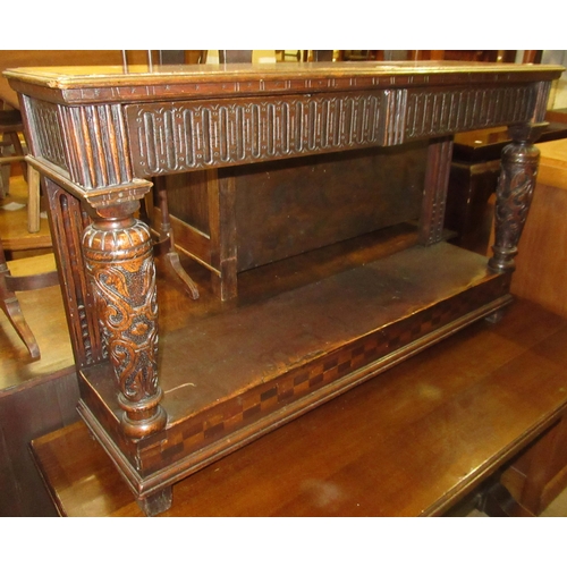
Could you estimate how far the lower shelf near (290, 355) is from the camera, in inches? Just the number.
77.3
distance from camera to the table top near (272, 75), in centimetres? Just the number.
162.9
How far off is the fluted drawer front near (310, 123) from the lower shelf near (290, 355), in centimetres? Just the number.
55.7
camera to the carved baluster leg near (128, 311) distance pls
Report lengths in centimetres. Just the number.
156.4
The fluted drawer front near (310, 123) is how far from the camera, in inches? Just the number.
68.8
